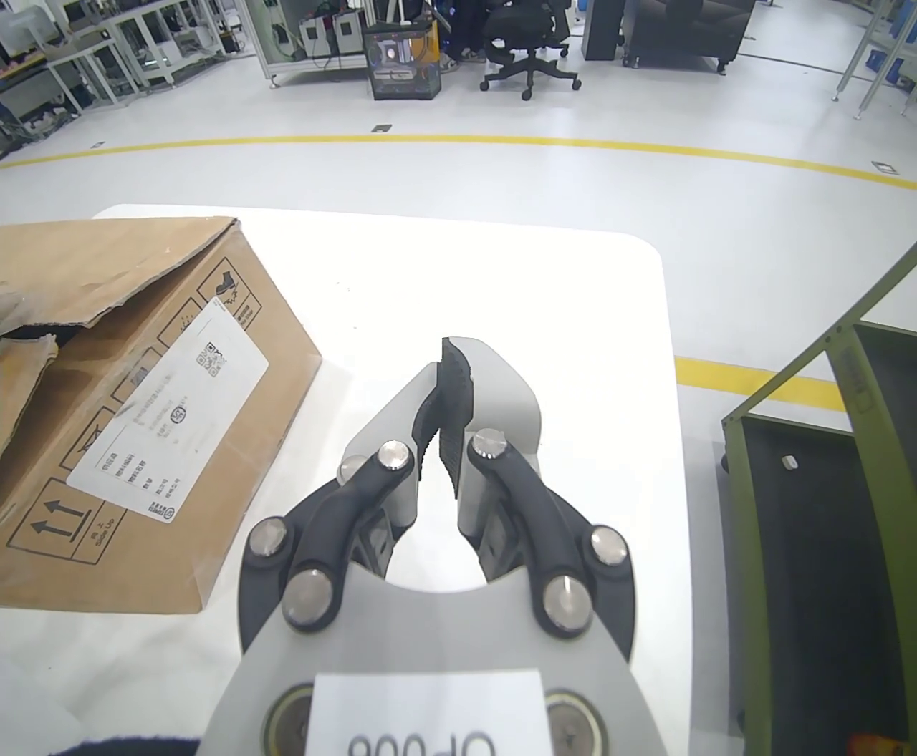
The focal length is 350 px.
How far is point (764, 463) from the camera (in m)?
0.70
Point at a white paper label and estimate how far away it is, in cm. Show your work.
Position in the image: (147, 457)
Edge pixels: (115, 504), (245, 333)
Span in pixels = √((245 - 115)² + (504 - 333)²) = 215 px
Real span ≈ 13.0 cm
Distance = focal length × real span / span in pixels = 350 × 13.0 / 215 = 21.2 cm
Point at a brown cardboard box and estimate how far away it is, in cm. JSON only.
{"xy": [109, 300], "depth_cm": 17.4}
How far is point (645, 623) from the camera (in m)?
0.21
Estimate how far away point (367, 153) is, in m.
1.97
